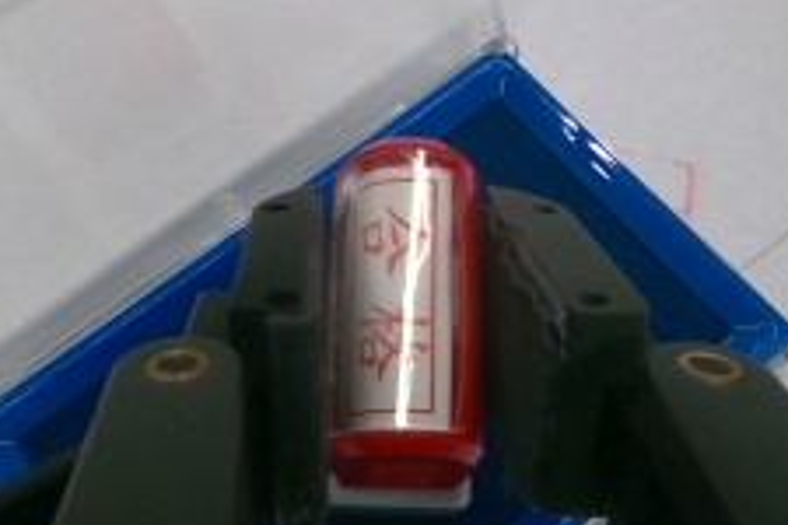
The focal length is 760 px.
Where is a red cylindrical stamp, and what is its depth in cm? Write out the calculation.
Position in the image: (404, 260)
Edges: (406, 141), (406, 488)
Apparent span = 488 - 141 = 347 px
Physical span ≈ 4.8 cm
Depth = focal length × physical span / apparent span = 760 × 4.8 / 347 = 10.5 cm
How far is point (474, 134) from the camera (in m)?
0.156
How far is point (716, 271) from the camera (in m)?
0.142
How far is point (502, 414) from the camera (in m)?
0.099
